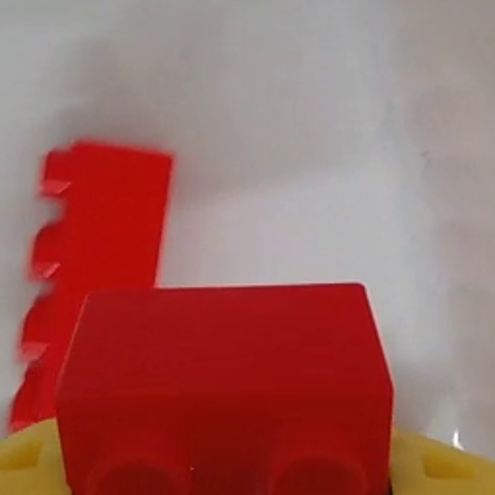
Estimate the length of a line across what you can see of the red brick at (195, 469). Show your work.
Physical span: about 3.0 cm
Endpoints: (65, 469), (389, 469)
Span in pixels = 389 - 65 = 324 px
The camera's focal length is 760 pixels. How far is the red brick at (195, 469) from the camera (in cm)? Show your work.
Distance = focal length * physical span / span in pixels = 760 * 3.0 / 324 = 7.0 cm
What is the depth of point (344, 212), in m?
0.182
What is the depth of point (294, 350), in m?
0.071
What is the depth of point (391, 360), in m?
0.187
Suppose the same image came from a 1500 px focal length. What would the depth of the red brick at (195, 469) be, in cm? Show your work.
Distance = focal length * physical span / span in pixels = 1500 * 3.0 / 324 = 13.9 cm
